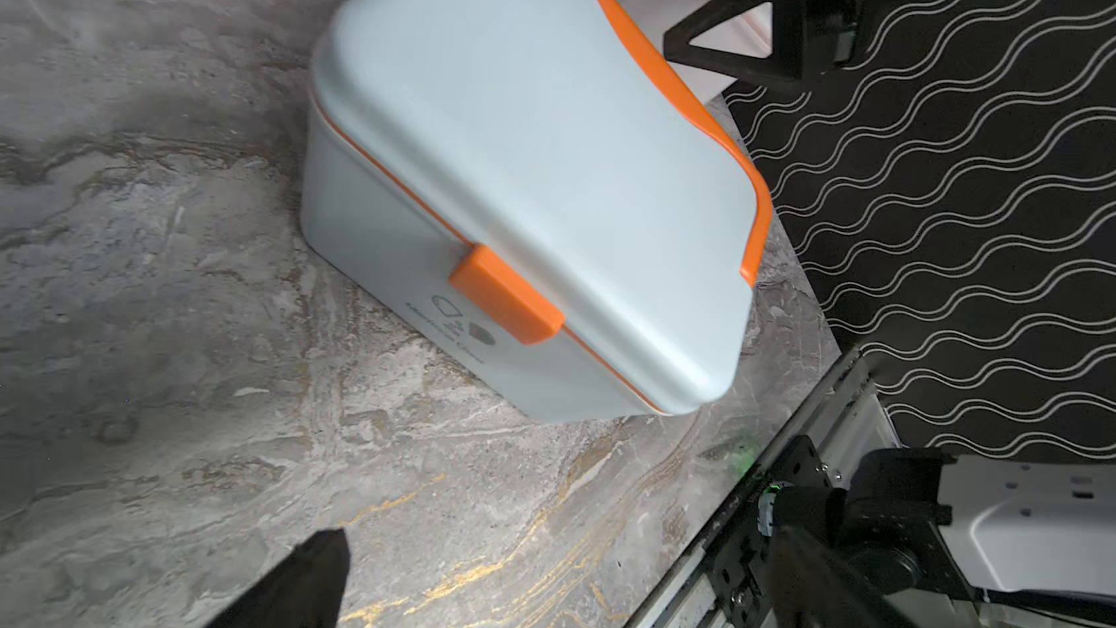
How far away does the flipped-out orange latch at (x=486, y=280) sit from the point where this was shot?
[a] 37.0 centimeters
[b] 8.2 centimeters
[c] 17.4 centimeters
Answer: c
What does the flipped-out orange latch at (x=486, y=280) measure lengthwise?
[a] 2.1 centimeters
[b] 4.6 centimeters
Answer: b
